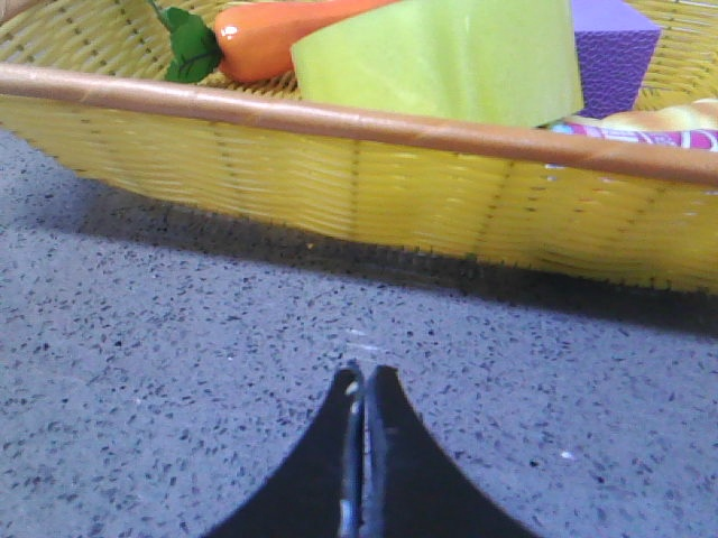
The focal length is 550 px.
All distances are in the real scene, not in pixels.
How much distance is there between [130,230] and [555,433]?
173 millimetres

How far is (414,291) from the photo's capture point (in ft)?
0.674

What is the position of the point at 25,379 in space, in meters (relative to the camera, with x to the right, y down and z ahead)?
(-0.101, 0.036, 0.165)

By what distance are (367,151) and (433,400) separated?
0.259 feet

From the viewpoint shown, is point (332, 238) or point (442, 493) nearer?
point (442, 493)

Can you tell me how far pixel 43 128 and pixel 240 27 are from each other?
148 mm

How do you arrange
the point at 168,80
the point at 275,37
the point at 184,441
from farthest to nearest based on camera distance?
the point at 275,37 > the point at 168,80 > the point at 184,441

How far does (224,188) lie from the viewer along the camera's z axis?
20.4cm

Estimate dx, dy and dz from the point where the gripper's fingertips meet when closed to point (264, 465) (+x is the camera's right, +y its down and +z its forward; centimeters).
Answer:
(-2.8, 2.5, 3.3)

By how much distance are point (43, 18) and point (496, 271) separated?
0.226 m

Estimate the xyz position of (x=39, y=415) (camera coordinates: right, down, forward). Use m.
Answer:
(-0.092, 0.045, 0.157)

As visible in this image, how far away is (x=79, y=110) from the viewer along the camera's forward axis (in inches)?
6.90

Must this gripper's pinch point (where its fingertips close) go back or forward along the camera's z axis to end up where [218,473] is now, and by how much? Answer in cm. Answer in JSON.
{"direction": "forward", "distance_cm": 3.0}

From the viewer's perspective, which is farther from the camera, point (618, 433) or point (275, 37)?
point (275, 37)

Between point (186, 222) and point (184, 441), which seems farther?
point (186, 222)

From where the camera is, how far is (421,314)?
19.7 centimetres

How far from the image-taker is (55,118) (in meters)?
0.182

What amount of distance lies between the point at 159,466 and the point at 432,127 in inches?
4.72

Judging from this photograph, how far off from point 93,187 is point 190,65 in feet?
0.318

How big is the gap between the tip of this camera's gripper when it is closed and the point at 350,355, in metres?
0.064

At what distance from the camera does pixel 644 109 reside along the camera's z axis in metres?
0.349

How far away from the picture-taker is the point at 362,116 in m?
0.159

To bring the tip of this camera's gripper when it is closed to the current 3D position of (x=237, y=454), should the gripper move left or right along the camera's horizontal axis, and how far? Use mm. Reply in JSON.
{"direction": "left", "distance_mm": 35}

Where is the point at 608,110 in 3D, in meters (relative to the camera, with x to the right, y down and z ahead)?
(0.135, -0.081, 0.305)

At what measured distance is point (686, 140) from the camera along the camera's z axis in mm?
217

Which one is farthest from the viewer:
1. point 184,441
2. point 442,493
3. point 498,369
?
point 498,369

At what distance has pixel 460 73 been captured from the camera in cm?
17.9
